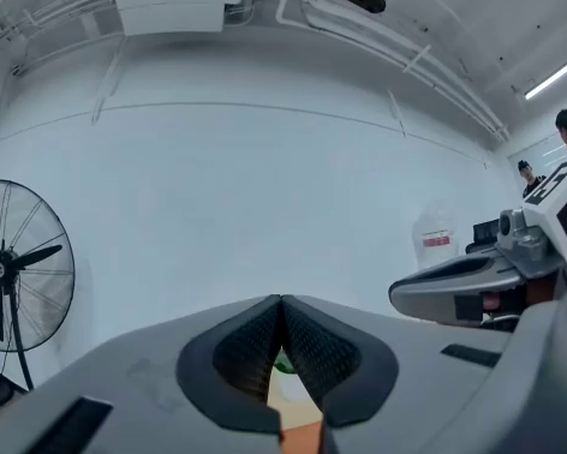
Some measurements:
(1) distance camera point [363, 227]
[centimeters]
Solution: around 110.2 cm
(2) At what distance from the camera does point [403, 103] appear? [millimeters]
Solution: around 1593 mm
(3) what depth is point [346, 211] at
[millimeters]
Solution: around 1088 mm
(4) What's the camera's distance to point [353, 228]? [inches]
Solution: around 42.5 in
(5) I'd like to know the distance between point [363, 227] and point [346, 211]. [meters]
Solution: around 0.152 m
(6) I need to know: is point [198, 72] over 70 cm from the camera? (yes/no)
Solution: yes
